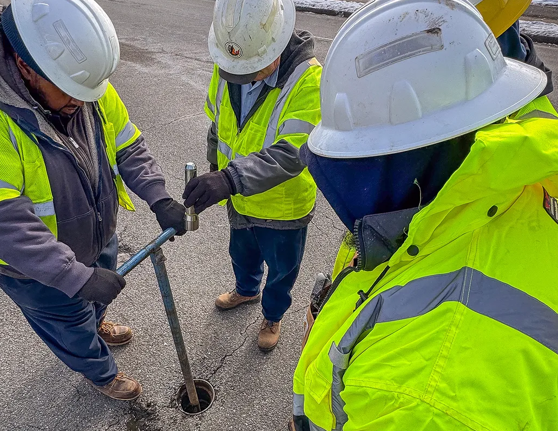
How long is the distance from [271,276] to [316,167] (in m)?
1.55

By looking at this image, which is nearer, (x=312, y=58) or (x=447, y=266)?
(x=447, y=266)

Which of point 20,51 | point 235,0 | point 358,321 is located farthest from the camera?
point 235,0

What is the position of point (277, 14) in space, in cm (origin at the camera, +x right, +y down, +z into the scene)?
(-1, -105, 213)

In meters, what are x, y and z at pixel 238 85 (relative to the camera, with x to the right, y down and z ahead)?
(-0.24, -0.75, 2.33)

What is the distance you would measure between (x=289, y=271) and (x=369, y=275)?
147 centimetres

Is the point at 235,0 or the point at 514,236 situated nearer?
the point at 514,236

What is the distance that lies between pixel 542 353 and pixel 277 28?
1888mm

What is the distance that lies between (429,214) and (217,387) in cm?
204

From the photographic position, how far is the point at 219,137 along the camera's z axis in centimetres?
254

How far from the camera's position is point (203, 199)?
6.74 feet

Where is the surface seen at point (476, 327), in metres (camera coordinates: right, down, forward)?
(0.39, 0.23, 0.84)

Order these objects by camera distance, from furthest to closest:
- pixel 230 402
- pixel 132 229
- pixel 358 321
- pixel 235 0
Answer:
pixel 132 229
pixel 230 402
pixel 235 0
pixel 358 321

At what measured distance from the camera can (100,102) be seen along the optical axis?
2138 mm

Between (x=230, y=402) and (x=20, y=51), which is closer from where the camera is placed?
(x=20, y=51)

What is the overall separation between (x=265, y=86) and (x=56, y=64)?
3.41 feet

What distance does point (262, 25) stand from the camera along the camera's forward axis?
6.76 feet

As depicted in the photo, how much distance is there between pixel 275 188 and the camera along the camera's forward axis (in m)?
2.33

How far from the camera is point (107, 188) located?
6.82 feet

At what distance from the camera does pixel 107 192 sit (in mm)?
2082

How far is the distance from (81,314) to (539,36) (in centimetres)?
1131

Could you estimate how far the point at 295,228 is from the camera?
2457mm

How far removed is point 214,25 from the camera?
2.25 metres
